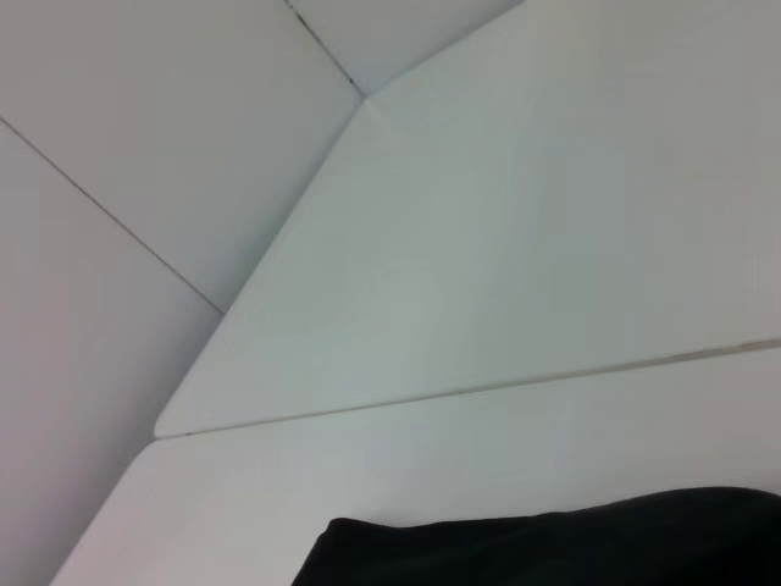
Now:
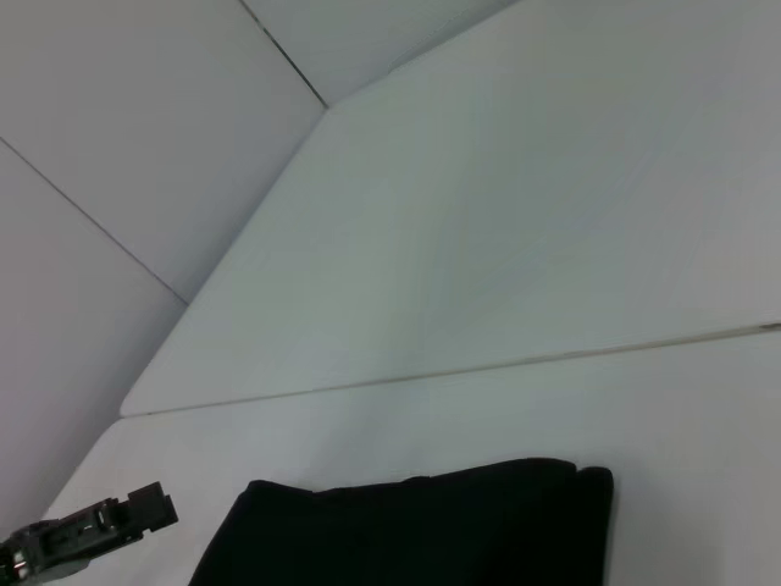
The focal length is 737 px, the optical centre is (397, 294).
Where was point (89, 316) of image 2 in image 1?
[117, 328]
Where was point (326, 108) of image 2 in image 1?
[363, 96]
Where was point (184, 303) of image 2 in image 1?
[219, 311]
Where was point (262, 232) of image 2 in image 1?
[303, 231]
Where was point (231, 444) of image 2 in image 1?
[291, 469]
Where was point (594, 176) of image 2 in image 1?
[731, 133]
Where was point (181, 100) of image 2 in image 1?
[210, 90]
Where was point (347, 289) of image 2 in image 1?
[416, 285]
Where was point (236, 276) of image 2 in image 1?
[277, 279]
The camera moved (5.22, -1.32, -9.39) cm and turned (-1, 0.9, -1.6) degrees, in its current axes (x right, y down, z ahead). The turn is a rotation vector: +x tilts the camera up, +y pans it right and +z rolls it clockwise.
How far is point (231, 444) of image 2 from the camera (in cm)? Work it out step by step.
Match in image 1: (291, 469)
Lens distortion: small
Corrected for the turn = (291, 469) rotated by (1, -0.9, 1.6) degrees = (275, 453)
Disparity in x = 275 - 231 = 44 px
Pixels from centre = 275 - 397 = -122 px
Depth = (focal length × move right - pixels from centre × move ahead) / disparity = (737 × 5.22 - (-122) × (-9.39)) / 44 = (3847.14 - 1145.58) / 44 = 2701.56 / 44 = 61.4 cm
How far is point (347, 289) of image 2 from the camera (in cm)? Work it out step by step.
Match in image 1: (416, 285)
Lens distortion: small
Corrected for the turn = (416, 285) rotated by (1, -0.9, 1.6) degrees = (405, 273)
Disparity in x = 405 - 347 = 58 px
Pixels from centre = 405 - 397 = 8 px
Depth = (focal length × move right - pixels from centre × move ahead) / disparity = (737 × 5.22 - 8 × (-9.39)) / 58 = (3847.14 - (-75.12)) / 58 = 3922.26 / 58 = 67.6 cm
